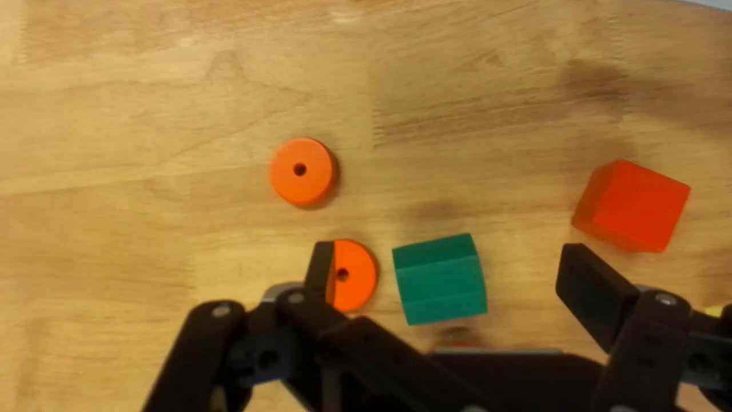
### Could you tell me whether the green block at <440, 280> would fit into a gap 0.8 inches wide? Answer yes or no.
No.

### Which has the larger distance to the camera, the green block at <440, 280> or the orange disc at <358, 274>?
orange disc

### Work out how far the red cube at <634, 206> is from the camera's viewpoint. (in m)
0.186

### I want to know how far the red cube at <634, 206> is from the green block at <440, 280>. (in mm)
92

